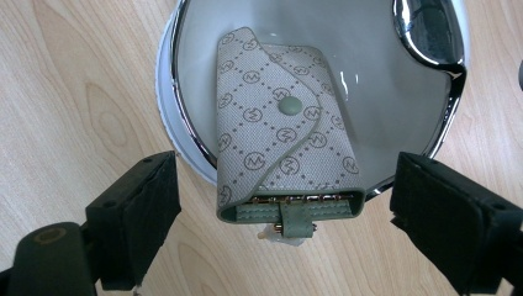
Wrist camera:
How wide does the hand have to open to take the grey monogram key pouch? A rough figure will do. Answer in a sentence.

The width across the grey monogram key pouch works out to 6 centimetres.

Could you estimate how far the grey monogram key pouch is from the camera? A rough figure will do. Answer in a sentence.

From where the picture was taken, the grey monogram key pouch is about 11 centimetres away.

